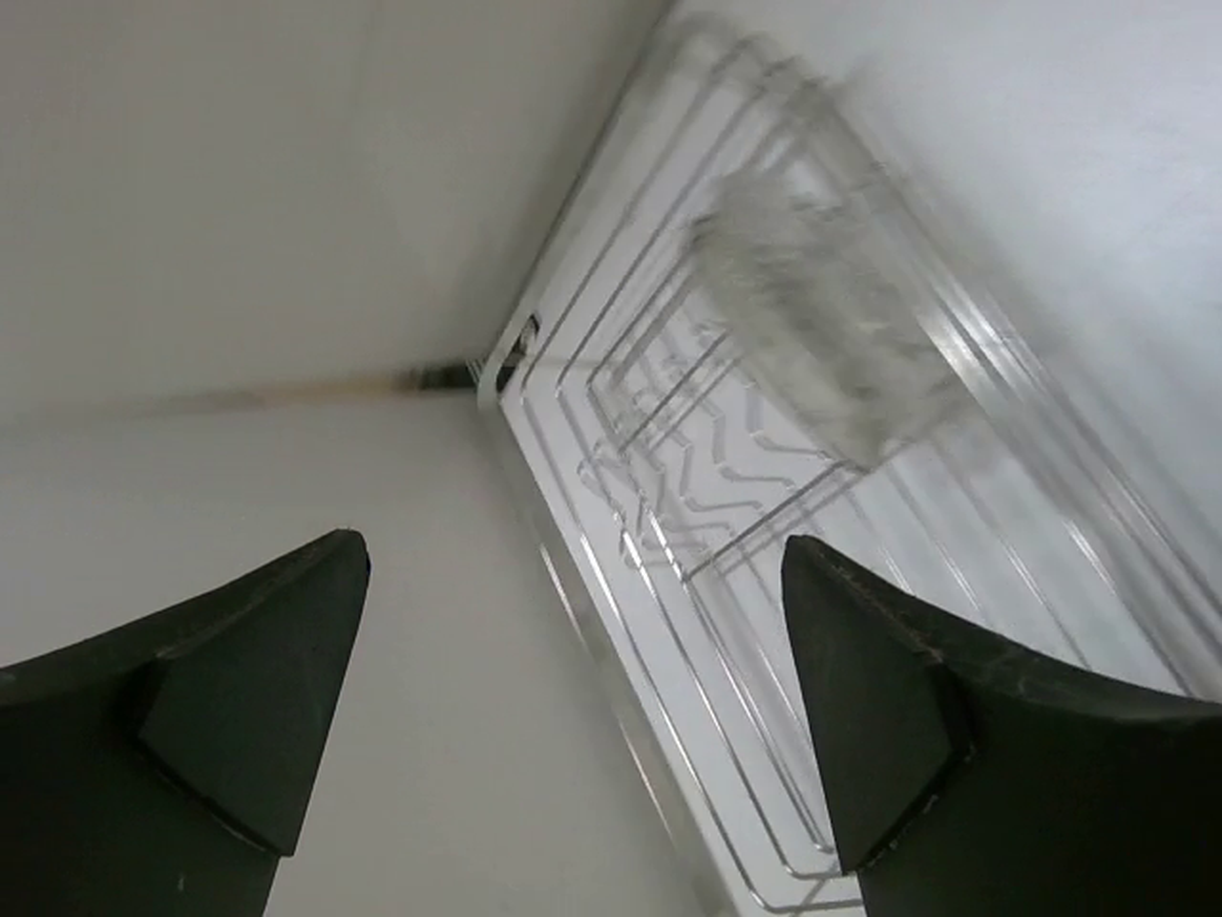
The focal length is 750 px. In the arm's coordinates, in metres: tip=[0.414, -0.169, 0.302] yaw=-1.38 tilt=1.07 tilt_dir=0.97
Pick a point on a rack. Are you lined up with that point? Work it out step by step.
Rack: at (999, 514)
Spot straight below the gripper: (1114, 417)
Offset right in the picture ≈ -0.044 m
Offset up in the picture ≈ -0.055 m
Picture right, in the arm's axes = (cos(yaw), sin(yaw)) = (cos(-1.38), sin(-1.38)) = (0.190, -0.982)
Picture up, in the arm's axes = (-sin(yaw), cos(yaw)) = (0.982, 0.190)
Move = offset right × picture right + offset up × picture up = -0.044 × (0.190, -0.982) + (-0.055) × (0.982, 0.190) = (-0.062, 0.033) m
Goal = tip + move = (0.414, -0.169) + (-0.062, 0.033) = (0.352, -0.136) m
Length of the move = √((-0.062)² + 0.033²) = 0.070 m
Lined up (within 0.02 m)? 0.070 ≥ 0.02, so no
